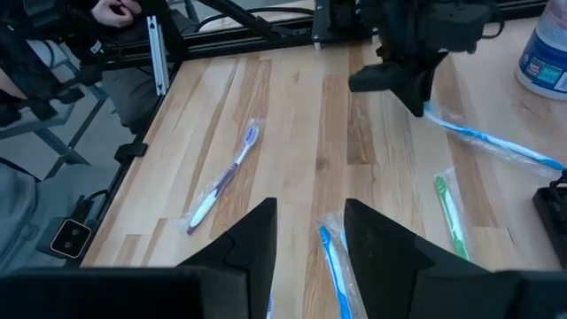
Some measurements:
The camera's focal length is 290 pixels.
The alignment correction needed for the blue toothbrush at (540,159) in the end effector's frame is 29 cm right and 6 cm down.
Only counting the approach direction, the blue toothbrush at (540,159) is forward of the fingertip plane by 22 cm.
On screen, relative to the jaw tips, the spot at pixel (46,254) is lower.
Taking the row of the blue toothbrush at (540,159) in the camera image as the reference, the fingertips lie below it.
